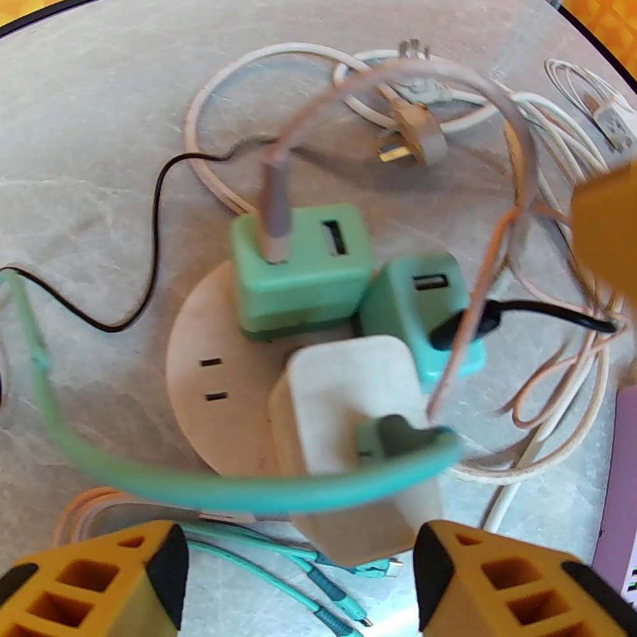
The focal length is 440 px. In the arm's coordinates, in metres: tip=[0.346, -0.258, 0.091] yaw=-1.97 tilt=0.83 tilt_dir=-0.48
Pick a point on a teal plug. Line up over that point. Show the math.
Teal plug: at (313, 291)
Going straight down, the gripper lands at: (247, 499)
Offset right in the picture ≈ 0.014 m
Offset up in the picture ≈ 0.061 m
Picture right, in the arm's axes = (cos(yaw), sin(yaw)) = (cos(-1.97), sin(-1.97)) = (-0.389, -0.921)
Picture up, in the arm's axes = (-sin(yaw), cos(yaw)) = (0.921, -0.389)
Move = offset right * picture right + offset up * picture up = 0.014 * (-0.389, -0.921) + 0.061 * (0.921, -0.389) = (0.051, -0.037) m
Target = tip + move = (0.346, -0.258) + (0.051, -0.037) = (0.397, -0.295) m
Distance to move = sqrt(0.051^2 + (-0.037)^2) = 0.063 m
Lined up before the move (within 0.02 m)? 0.063 >= 0.02, so no
